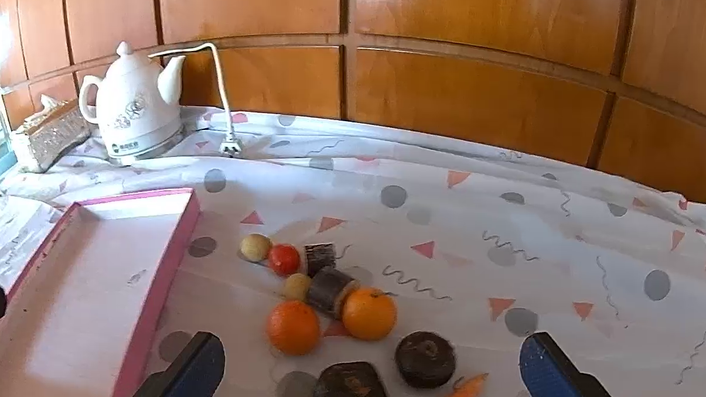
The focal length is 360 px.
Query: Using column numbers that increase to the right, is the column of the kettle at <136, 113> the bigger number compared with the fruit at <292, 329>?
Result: no
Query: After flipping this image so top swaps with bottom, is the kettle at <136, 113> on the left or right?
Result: left
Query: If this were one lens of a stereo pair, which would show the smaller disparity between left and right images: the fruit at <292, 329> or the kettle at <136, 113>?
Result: the kettle
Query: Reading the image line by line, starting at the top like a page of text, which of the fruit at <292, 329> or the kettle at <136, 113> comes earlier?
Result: the kettle
